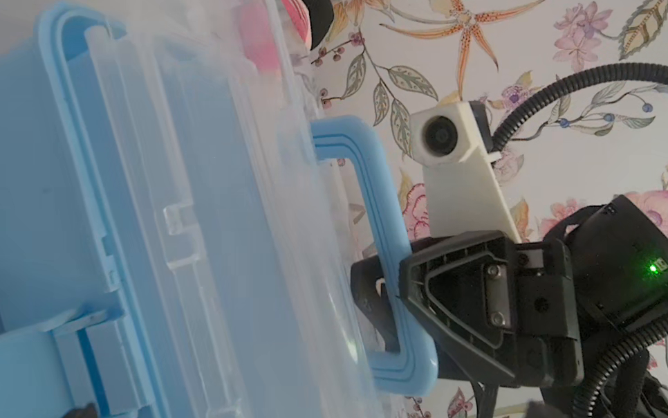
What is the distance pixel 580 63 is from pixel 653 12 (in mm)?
111

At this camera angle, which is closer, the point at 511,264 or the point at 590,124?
the point at 511,264

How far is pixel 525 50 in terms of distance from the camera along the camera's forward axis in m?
0.702

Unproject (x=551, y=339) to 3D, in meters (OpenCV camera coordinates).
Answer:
(0.104, 0.058, 0.235)

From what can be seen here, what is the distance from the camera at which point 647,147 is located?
26.33 inches

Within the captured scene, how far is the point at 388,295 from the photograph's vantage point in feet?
0.683

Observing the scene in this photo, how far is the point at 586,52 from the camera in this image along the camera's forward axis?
2.236 feet

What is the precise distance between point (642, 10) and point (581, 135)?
0.182 meters

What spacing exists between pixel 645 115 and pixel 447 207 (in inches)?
21.73

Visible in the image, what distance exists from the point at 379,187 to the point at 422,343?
0.065 meters

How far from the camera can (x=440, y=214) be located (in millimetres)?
282

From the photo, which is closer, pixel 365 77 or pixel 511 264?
pixel 511 264

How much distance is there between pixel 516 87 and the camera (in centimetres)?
70.8

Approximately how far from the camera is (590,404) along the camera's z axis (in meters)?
0.283

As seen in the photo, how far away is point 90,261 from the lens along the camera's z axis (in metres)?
0.156

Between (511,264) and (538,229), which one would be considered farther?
(538,229)

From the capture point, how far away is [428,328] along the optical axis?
0.201 meters

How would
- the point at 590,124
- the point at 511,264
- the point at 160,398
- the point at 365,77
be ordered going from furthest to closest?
the point at 365,77 → the point at 590,124 → the point at 511,264 → the point at 160,398

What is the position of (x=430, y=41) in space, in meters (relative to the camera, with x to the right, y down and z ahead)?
(0.153, -0.254, 0.736)

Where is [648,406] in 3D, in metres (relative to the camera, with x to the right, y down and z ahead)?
(0.201, 0.117, 0.318)

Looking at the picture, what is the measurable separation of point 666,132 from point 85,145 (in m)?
0.752

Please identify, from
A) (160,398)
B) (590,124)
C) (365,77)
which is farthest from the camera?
(365,77)

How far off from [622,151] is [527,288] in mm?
552
